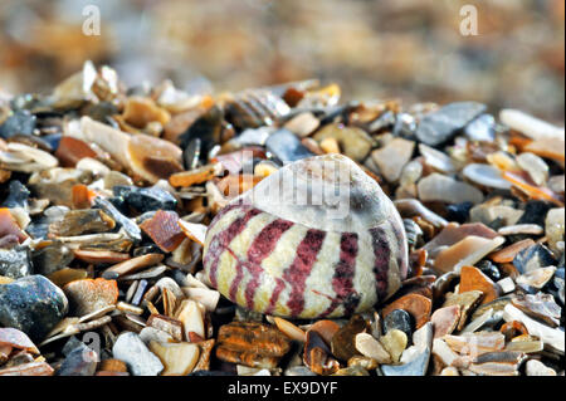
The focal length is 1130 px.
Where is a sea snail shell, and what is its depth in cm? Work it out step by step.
Position in the image: (307, 243)
Opposite edges: (204, 255), (403, 230)
Apparent span = sqrt((403 - 204)**2 + (255 - 230)**2) = 201 px
Physical span ~ 1.4 cm
Distance = focal length * physical span / apparent span = 1130 * 1.4 / 201 = 7.9 cm
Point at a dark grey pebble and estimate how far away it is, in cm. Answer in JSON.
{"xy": [146, 197], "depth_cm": 9.2}
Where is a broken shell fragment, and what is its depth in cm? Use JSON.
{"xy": [448, 190], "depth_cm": 10.1}
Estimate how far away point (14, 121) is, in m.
0.103
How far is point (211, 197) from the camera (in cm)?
9.4
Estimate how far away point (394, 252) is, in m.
0.080
